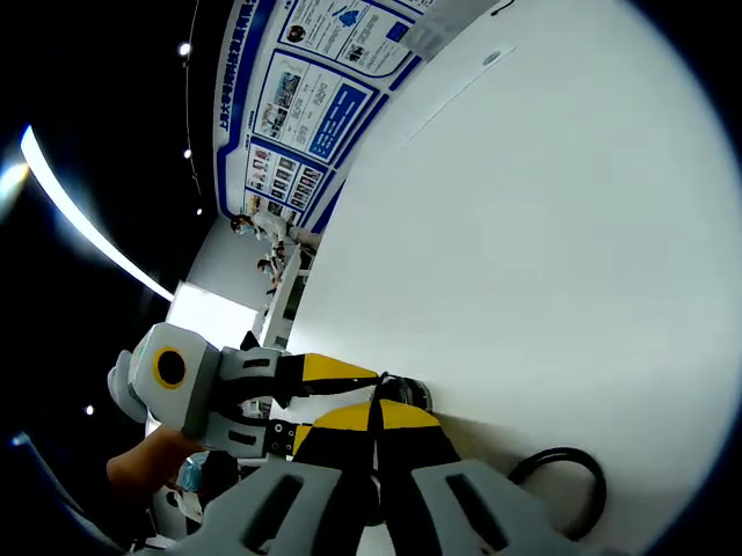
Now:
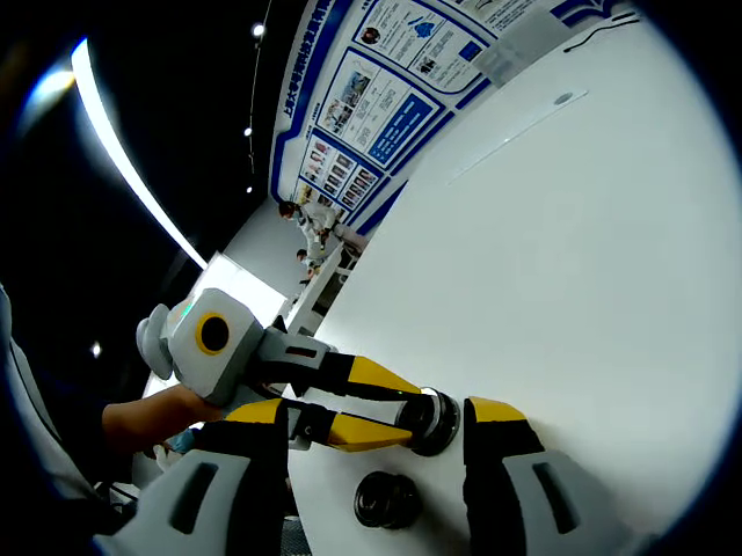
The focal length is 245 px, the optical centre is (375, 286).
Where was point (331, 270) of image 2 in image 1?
[293, 274]
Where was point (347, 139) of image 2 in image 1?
[286, 141]
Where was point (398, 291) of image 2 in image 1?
[354, 281]
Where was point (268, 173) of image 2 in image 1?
[214, 190]
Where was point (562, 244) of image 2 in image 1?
[510, 197]
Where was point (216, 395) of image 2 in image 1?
[188, 427]
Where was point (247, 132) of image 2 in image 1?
[187, 154]
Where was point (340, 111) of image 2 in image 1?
[275, 115]
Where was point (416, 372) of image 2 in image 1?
[384, 361]
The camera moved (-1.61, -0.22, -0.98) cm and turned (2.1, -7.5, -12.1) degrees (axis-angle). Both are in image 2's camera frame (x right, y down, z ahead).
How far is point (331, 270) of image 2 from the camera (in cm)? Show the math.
Same point in image 1: (293, 274)
Lens distortion: small
Without the rotation = (293, 274) rotated by (-2.1, 7.5, 12.1) degrees = (330, 270)
Shift in x = 330 - 331 = -1 px, too small to triangulate
Estimated depth: about 202.7 cm
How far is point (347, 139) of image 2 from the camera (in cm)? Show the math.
Same point in image 1: (286, 141)
Lens distortion: too large to triangulate
Estimated depth: about 242.7 cm
